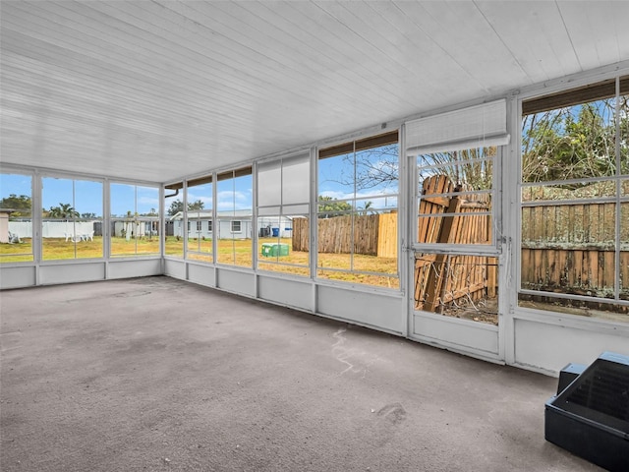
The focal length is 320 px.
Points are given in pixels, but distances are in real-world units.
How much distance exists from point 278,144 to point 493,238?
347 centimetres

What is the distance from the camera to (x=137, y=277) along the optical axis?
8.72 m

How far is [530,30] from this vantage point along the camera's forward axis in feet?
7.31

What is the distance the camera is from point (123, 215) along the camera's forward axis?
8.50 metres

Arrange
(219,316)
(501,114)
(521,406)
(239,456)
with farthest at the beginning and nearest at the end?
(219,316) → (501,114) → (521,406) → (239,456)

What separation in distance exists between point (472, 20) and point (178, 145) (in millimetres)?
4640

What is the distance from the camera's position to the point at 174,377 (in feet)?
9.53

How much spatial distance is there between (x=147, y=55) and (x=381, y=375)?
337cm

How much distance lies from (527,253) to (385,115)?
219 centimetres

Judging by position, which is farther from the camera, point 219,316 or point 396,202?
point 219,316

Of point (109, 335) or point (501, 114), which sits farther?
point (109, 335)

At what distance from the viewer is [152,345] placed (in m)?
3.69

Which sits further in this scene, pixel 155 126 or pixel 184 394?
pixel 155 126

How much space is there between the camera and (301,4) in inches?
76.7

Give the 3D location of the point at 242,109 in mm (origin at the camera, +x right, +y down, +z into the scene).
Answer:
(-847, -1481, 3773)

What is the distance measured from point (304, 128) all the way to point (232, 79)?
155cm

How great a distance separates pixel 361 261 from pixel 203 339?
7.74ft

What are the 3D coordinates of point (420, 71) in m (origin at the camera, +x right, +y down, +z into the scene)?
(0.93, -1.44, 2.82)

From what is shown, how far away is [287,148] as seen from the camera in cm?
554

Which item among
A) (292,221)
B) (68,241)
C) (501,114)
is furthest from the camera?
(68,241)

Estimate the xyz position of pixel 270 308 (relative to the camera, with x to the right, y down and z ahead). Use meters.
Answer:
(-0.75, 1.24, 5.54)

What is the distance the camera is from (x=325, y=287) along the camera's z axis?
16.3 ft

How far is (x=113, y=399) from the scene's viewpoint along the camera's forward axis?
2.50m
